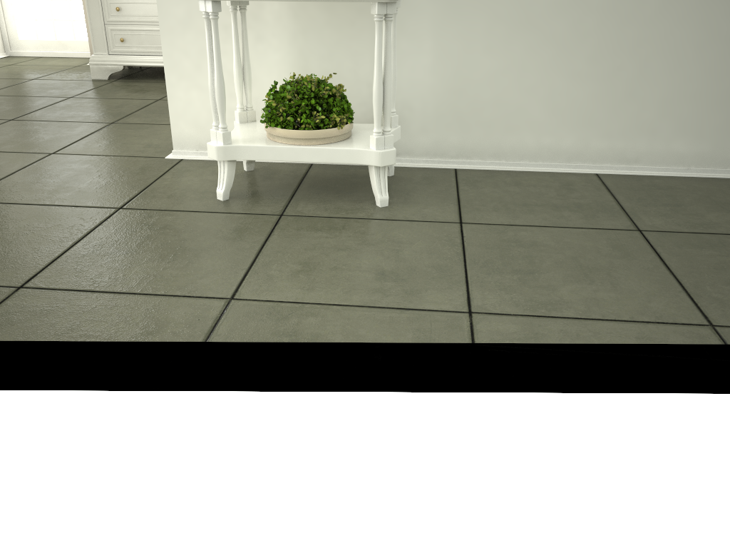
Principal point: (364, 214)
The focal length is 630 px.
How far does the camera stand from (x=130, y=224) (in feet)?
6.90

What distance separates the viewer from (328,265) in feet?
5.98

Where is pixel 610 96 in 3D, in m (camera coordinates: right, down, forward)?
(0.99, -0.47, 2.53)

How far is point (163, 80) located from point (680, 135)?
3.50 metres

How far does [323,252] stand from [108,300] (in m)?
0.62

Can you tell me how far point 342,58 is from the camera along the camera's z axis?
8.48 ft

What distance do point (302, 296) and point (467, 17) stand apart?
1.40 metres

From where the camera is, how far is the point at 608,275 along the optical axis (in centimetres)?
177

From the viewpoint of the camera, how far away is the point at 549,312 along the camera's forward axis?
158 centimetres

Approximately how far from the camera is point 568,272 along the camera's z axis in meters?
1.79

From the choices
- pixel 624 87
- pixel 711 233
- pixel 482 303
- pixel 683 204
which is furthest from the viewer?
pixel 624 87

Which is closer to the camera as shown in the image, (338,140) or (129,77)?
(338,140)

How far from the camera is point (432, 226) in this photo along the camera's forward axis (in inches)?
82.5

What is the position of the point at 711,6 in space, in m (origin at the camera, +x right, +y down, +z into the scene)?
(1.31, -0.78, 2.37)

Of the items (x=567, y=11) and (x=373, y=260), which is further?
(x=567, y=11)

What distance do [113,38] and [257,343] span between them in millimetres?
3652

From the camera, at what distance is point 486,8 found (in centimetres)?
246

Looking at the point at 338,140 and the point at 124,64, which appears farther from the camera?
the point at 124,64

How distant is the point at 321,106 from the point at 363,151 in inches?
9.8

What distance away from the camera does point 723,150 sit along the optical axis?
8.42 feet

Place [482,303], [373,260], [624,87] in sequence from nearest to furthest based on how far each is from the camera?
[482,303] → [373,260] → [624,87]

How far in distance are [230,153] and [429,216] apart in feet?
2.43

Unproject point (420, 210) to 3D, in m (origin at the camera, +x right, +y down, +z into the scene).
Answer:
(0.20, -0.01, 2.23)
